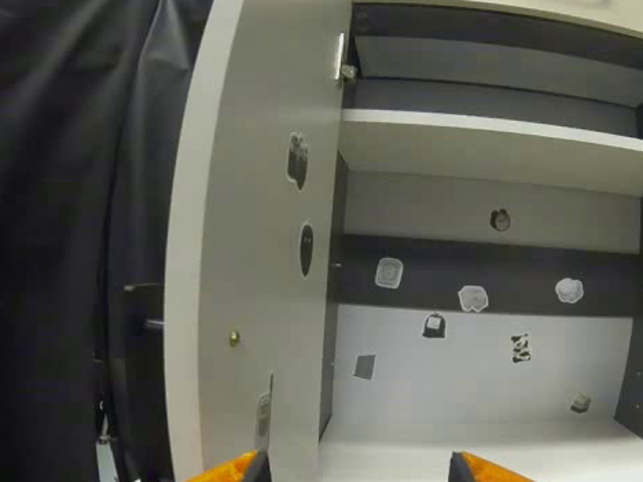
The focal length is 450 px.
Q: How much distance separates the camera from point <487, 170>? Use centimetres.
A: 57.1 centimetres.
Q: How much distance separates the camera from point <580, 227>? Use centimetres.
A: 59.7 centimetres.
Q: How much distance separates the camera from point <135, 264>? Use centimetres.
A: 72.2 centimetres.
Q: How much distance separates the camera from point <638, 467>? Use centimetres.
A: 37.0 centimetres.
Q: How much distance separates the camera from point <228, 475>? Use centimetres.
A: 12.1 centimetres.
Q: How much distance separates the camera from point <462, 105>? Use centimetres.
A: 62.7 centimetres.
